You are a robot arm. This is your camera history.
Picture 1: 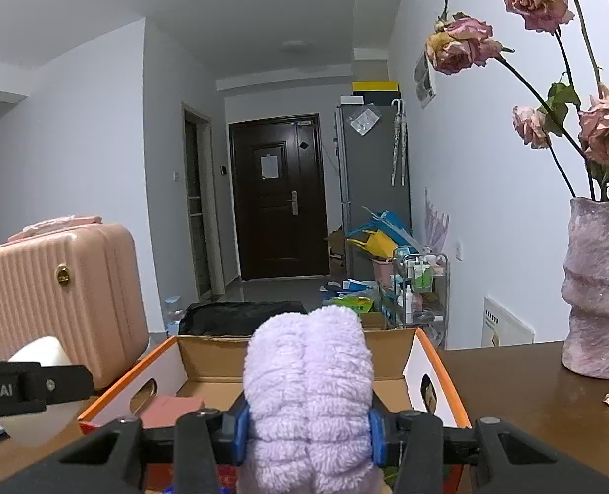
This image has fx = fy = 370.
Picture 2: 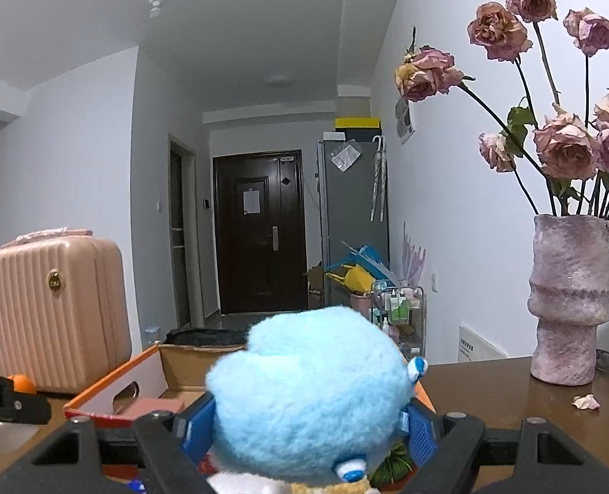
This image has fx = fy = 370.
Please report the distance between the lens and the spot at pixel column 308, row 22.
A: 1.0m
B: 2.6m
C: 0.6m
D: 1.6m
B
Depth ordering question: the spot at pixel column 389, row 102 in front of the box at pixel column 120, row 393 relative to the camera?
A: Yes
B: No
B
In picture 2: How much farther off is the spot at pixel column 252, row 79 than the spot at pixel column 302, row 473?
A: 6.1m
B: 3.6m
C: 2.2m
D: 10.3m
B
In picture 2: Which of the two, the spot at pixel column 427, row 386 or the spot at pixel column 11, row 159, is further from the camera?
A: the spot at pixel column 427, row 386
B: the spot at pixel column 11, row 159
B
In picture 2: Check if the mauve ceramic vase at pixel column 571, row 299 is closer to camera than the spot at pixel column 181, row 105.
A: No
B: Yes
B
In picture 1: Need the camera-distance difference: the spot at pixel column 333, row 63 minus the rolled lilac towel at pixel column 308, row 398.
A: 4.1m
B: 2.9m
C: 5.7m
A
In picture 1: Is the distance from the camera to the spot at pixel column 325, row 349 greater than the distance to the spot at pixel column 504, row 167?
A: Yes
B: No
B
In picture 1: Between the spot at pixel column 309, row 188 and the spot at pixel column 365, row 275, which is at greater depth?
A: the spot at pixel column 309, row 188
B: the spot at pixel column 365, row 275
A
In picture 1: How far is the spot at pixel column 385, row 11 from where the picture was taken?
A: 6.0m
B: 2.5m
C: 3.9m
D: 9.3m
B
